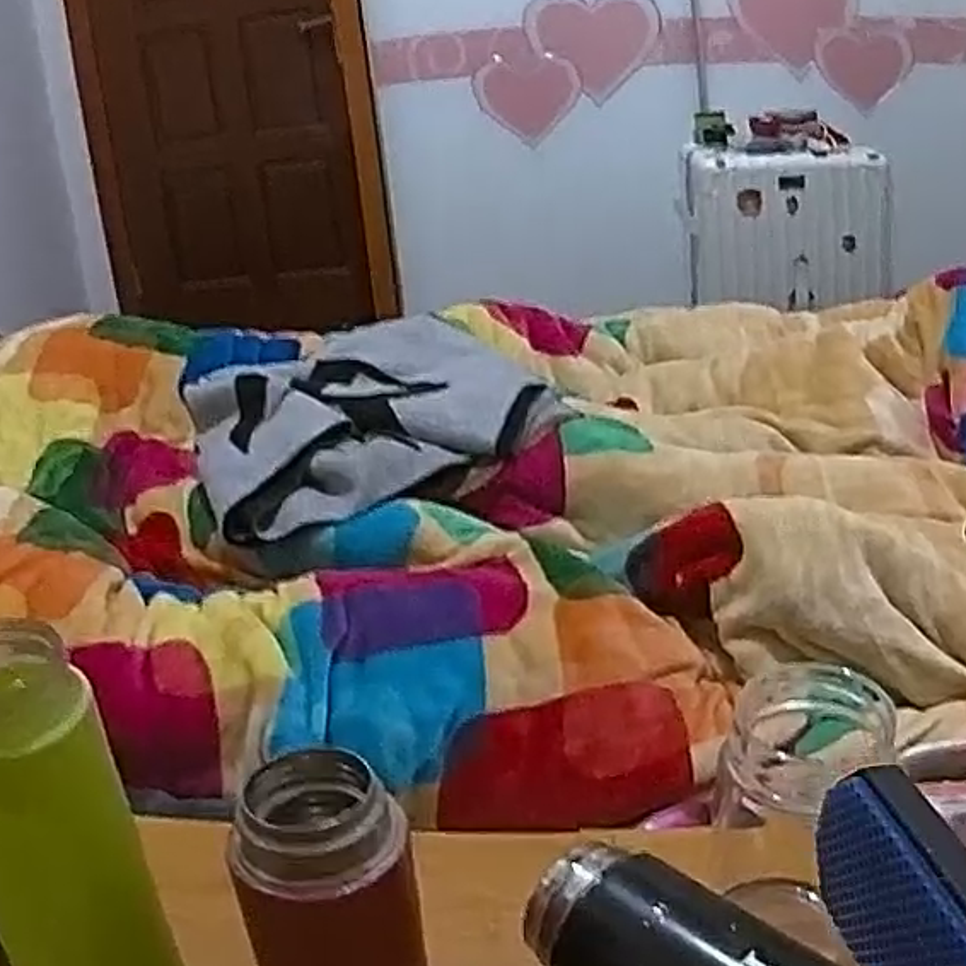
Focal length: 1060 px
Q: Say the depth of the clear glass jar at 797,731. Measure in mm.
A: 360 mm
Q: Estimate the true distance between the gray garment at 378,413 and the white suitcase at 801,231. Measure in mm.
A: 1130 mm
